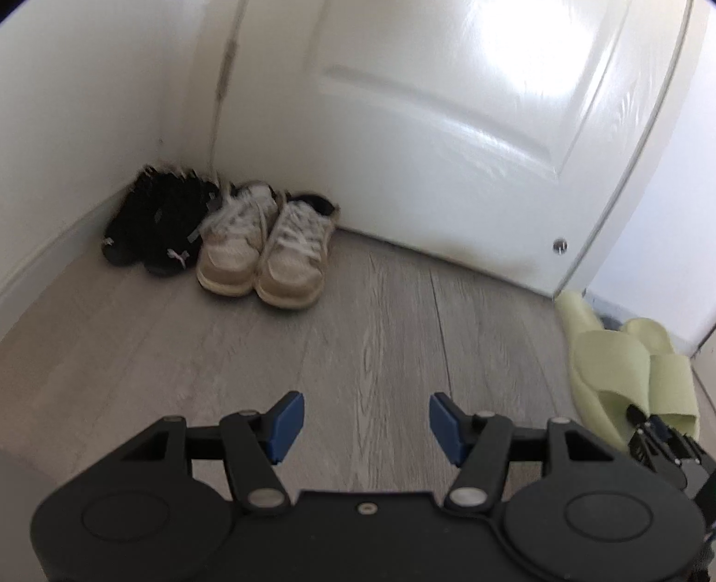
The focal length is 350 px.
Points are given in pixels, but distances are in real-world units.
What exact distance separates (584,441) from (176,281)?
48.3 centimetres

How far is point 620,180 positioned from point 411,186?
1.461 ft

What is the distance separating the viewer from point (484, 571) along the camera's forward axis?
0.119 ft

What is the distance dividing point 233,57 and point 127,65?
0.613ft

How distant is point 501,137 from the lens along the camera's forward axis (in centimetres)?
52.3

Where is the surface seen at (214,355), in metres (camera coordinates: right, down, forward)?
(-0.164, 0.071, 0.363)

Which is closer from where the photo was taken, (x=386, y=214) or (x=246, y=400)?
(x=246, y=400)

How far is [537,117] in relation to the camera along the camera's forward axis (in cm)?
48.9

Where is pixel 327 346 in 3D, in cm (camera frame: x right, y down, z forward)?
(-3.8, 7.0, 42.9)

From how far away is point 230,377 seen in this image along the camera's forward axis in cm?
34.7

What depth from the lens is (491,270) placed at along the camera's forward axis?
0.687 m

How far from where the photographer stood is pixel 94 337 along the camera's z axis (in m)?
0.317

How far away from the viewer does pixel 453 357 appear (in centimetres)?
48.1

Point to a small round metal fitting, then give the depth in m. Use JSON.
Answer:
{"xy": [560, 246], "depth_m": 0.632}

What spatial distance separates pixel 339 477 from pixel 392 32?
2.025 feet

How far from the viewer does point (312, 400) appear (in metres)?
0.358

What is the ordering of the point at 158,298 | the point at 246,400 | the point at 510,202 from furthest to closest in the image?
the point at 510,202
the point at 158,298
the point at 246,400

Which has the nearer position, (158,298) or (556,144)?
(158,298)
